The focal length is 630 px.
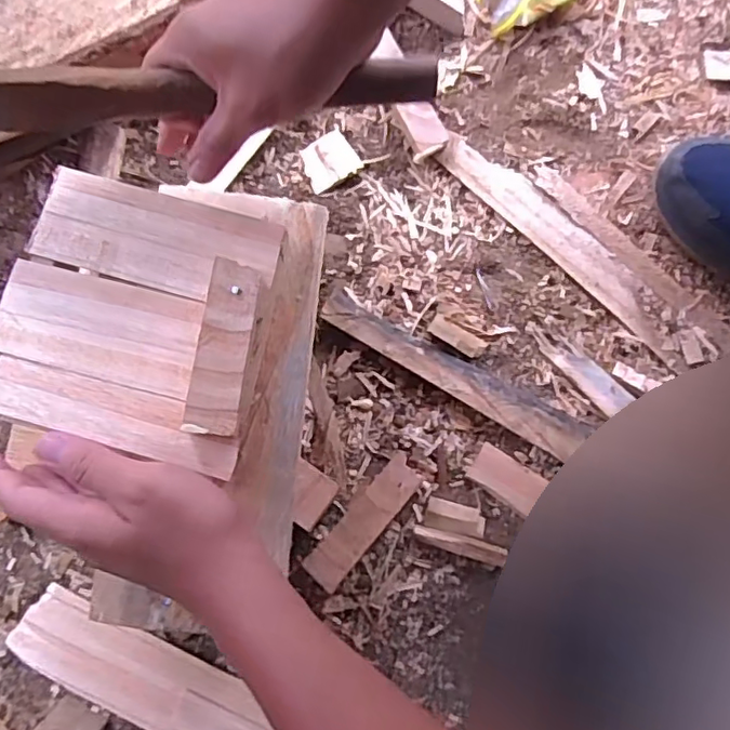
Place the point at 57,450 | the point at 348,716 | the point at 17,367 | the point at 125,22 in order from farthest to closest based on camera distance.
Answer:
the point at 125,22 > the point at 17,367 > the point at 57,450 > the point at 348,716

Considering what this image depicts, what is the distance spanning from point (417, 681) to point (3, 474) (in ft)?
1.10

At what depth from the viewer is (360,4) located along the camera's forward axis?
267 millimetres

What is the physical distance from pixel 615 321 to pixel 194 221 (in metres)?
0.35

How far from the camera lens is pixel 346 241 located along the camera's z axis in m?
0.54

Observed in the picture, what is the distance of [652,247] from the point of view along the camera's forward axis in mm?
537

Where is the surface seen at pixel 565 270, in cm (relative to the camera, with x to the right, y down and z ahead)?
(17.0, -8.2, 53.3)

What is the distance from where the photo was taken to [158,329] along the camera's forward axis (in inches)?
14.53

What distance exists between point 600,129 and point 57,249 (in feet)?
1.50

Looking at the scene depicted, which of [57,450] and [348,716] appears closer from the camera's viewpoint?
[348,716]

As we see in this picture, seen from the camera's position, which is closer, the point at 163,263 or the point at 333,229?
the point at 163,263

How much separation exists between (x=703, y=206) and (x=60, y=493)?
1.640ft

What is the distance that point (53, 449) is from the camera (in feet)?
1.06

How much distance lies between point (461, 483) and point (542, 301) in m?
0.17

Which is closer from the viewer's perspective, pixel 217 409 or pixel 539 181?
pixel 217 409

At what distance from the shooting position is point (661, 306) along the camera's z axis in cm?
53.0

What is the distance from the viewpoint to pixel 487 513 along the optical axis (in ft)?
1.69

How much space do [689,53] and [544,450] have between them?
1.258ft

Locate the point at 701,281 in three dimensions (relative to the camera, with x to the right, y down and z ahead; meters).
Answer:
(0.286, -0.073, 0.537)

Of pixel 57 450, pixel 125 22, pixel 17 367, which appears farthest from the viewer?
pixel 125 22

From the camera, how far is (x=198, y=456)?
0.36m

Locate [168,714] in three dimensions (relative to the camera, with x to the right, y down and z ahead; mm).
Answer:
(-143, 250, 482)

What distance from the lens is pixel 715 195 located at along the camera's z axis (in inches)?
19.44
